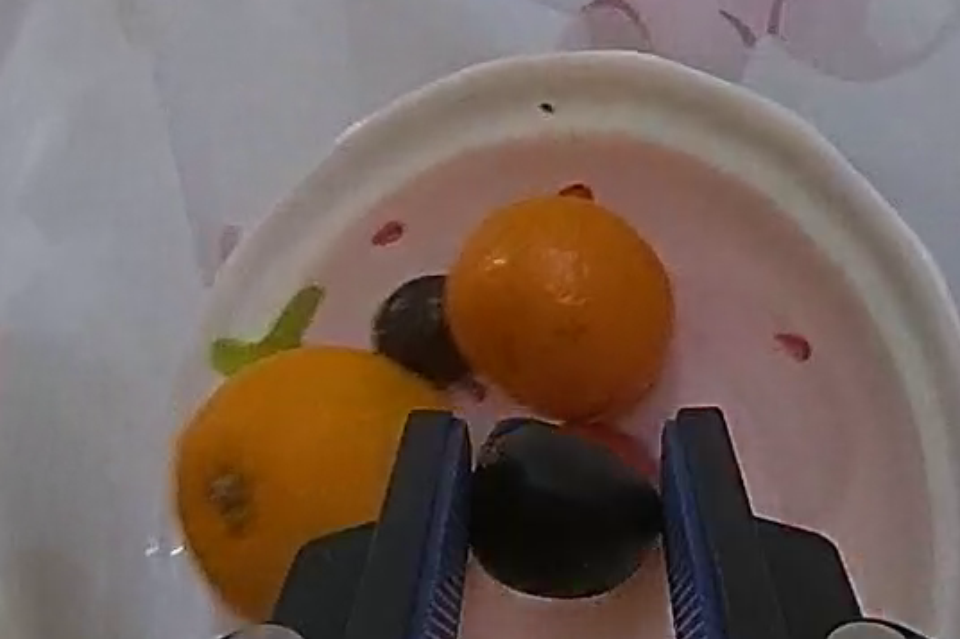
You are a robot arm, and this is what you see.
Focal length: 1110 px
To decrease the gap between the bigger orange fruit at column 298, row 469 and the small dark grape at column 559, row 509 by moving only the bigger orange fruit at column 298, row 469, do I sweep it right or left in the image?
Right.
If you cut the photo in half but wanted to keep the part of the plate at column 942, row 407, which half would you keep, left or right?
Right.
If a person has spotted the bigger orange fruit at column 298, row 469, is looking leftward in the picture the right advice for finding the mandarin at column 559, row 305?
No.
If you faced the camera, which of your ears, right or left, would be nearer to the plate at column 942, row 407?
Left.
